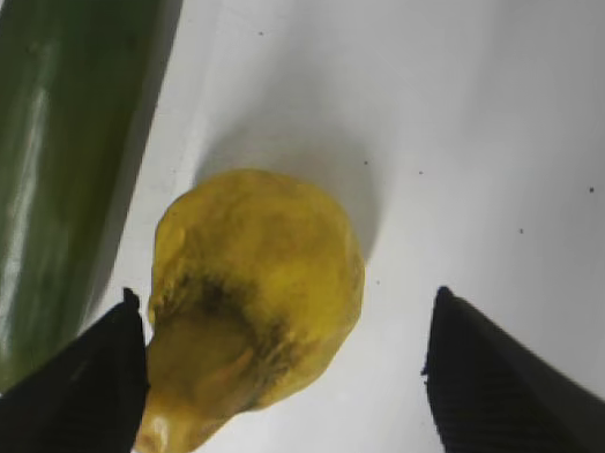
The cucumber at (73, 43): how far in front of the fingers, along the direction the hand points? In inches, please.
The axial distance from the jaws to the cucumber at (73, 43) is 2.9 in.
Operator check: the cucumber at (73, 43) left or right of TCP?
From the hand's current position, the cucumber at (73, 43) is to the left.
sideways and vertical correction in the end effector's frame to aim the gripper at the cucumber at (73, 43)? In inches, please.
Aligning the claw with the cucumber at (73, 43) in gripper coordinates takes 2.4 in left and 2.0 in up.
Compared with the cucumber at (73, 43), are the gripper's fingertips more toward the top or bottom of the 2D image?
The gripper's fingertips are nearer the bottom of the 2D image than the cucumber at (73, 43).
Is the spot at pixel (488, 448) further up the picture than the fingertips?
No.
